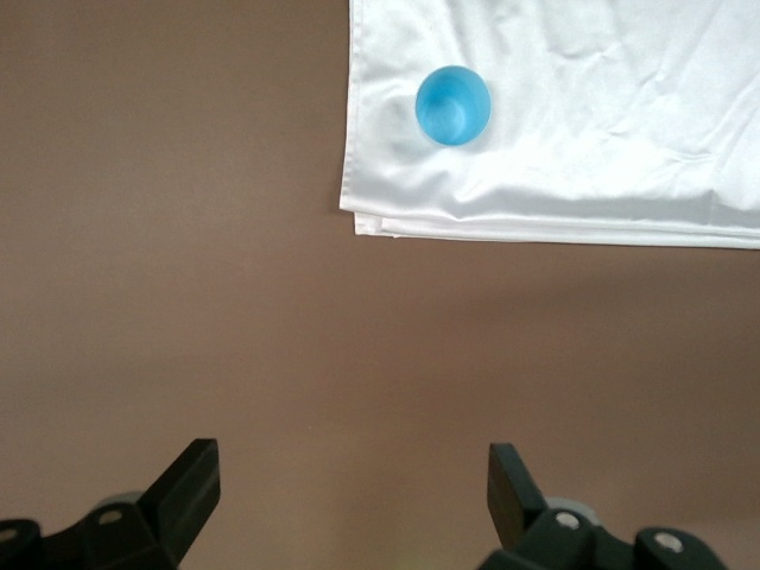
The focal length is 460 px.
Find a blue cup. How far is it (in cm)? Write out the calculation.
Pixel: (453, 97)
Endpoints: (453, 67), (453, 145)
Size in the image = 145 - 67 = 78 px
Actual size ≈ 7.8 cm
Depth = focal length * actual size / size in the image = 460 * 7.8 / 78 = 46.0 cm
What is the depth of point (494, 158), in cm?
53.2
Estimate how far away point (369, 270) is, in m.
0.561
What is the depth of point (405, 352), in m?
0.580
